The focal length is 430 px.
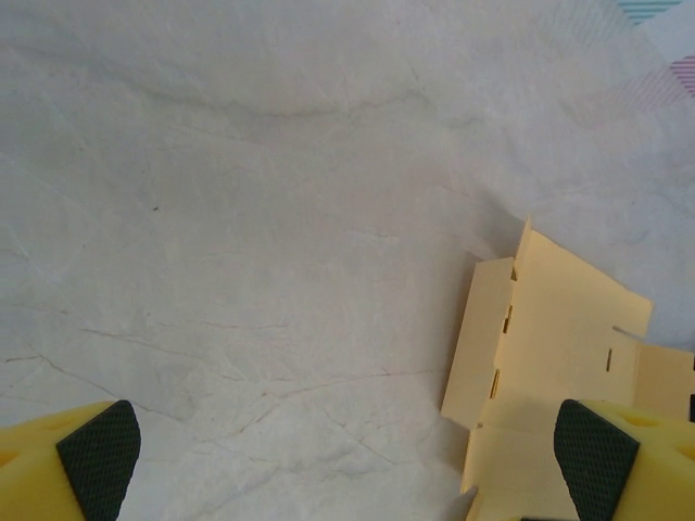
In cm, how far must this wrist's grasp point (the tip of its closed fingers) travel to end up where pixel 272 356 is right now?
11.9

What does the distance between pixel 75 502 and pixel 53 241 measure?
12.0 cm

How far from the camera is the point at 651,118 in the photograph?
19.46 inches

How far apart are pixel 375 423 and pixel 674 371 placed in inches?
11.75

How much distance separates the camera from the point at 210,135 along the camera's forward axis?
0.656 feet

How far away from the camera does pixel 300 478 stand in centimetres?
20.8

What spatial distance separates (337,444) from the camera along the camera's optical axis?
0.725ft

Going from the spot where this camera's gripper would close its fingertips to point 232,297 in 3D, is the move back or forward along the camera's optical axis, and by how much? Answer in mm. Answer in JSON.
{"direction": "forward", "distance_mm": 106}

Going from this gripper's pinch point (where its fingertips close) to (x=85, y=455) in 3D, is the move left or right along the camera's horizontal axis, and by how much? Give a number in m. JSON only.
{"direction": "left", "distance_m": 0.047}

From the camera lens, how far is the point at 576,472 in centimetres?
8.5

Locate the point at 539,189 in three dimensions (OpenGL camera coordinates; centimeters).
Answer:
(16.3, 6.0, -34.9)

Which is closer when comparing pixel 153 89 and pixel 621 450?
pixel 621 450

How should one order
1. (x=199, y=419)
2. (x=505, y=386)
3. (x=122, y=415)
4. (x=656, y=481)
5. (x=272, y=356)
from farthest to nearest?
(x=505, y=386) → (x=272, y=356) → (x=199, y=419) → (x=122, y=415) → (x=656, y=481)

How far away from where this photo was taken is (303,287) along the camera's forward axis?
0.720 feet

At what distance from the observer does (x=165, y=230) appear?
0.606ft

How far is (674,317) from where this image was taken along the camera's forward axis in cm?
47.7

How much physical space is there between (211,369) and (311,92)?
0.154 metres

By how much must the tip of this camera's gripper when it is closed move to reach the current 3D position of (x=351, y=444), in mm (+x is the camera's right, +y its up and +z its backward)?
(5, -62, -133)

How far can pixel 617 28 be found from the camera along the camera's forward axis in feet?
1.527

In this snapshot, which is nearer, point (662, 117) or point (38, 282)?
point (38, 282)

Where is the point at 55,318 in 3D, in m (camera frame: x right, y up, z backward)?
(-0.108, -0.021, -0.160)

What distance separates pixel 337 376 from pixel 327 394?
0.035 feet

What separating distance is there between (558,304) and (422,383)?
0.411 feet

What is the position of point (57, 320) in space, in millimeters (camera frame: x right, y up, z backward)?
(-107, -22, -160)

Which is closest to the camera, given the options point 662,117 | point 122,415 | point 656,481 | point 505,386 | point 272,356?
point 656,481

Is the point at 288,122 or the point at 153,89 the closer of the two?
the point at 153,89

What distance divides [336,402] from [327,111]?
15.9 centimetres
